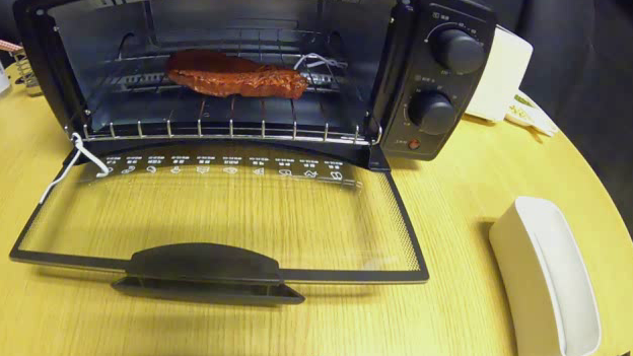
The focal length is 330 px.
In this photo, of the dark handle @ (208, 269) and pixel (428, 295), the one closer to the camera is the dark handle @ (208, 269).
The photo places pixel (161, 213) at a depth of 231 millimetres.
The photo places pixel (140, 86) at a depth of 292 millimetres.
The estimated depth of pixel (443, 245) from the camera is 255 millimetres.
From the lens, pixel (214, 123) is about 265 millimetres away.
